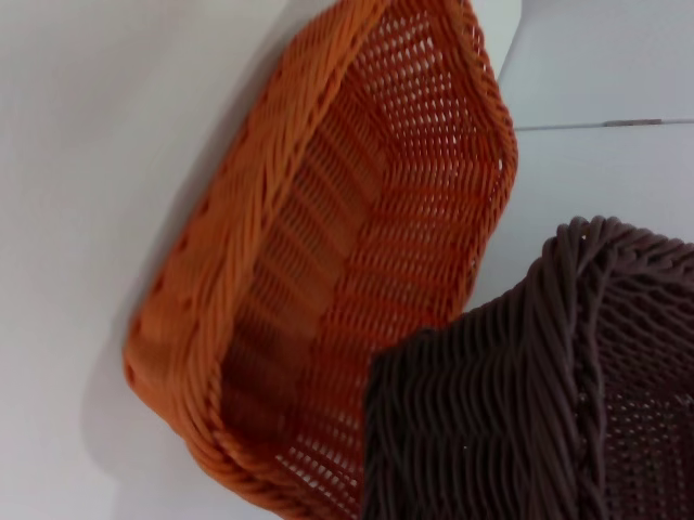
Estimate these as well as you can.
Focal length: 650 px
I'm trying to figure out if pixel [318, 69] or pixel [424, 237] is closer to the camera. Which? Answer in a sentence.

Out of pixel [318, 69] and pixel [424, 237], closest to the camera is pixel [318, 69].

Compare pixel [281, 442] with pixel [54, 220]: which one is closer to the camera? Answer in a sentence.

The nearer to the camera, of pixel [281, 442] and pixel [54, 220], is pixel [54, 220].

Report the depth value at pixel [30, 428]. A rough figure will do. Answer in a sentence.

In camera coordinates, pixel [30, 428] has a depth of 284 mm.

